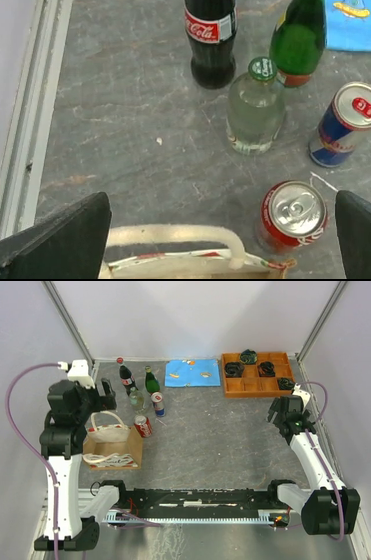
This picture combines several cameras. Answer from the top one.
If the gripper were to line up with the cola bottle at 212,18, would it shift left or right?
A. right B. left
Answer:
B
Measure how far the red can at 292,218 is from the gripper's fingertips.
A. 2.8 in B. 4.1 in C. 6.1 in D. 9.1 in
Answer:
D
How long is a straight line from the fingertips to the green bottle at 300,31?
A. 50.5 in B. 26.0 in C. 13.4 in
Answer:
C
